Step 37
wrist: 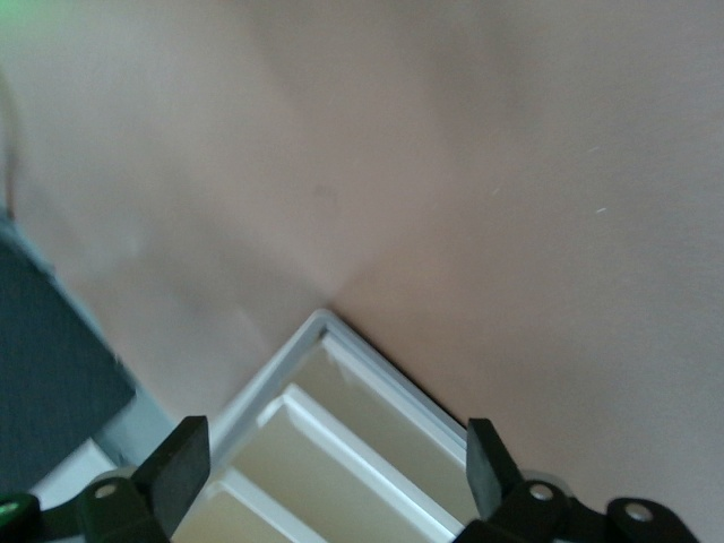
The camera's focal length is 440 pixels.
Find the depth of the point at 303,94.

29.0 cm

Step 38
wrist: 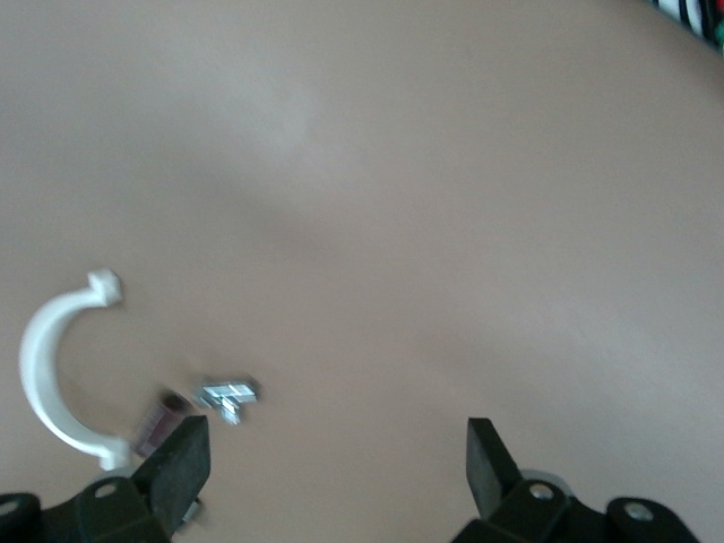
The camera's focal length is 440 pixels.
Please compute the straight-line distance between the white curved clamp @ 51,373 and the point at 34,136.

24.6 cm

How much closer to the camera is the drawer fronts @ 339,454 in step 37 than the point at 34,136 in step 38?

10.3 cm

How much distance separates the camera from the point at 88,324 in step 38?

45.1 cm

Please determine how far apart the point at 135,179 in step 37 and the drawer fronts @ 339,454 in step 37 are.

31.4 cm

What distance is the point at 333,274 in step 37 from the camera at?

36.8 cm

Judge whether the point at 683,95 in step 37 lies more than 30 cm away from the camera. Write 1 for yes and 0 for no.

0

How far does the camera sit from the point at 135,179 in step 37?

41.5 cm

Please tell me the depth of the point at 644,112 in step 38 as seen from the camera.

37.8 cm

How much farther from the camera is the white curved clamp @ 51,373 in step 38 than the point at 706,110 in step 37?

25.6 cm

